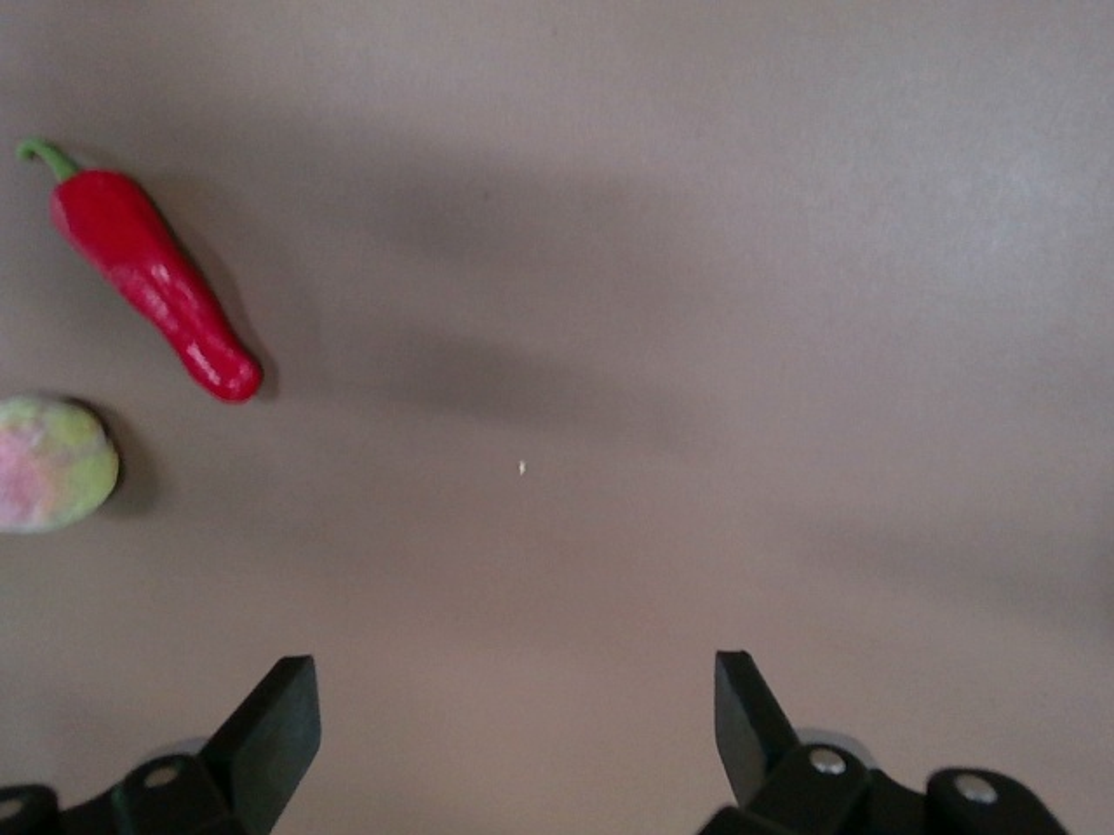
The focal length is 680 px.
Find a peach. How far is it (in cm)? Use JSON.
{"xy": [51, 461], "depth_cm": 36.8}
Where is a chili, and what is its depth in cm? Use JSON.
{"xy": [155, 280], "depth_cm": 33.7}
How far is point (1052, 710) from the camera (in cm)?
35.2
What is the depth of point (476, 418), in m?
0.362
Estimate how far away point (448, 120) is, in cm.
31.6
